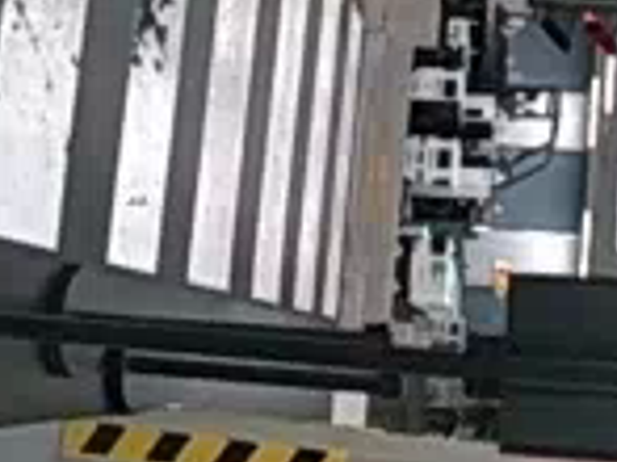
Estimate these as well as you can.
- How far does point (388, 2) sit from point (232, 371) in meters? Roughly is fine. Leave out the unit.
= 4.8
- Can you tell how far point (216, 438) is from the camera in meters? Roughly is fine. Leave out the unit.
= 2.4
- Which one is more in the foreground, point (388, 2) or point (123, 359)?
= point (123, 359)
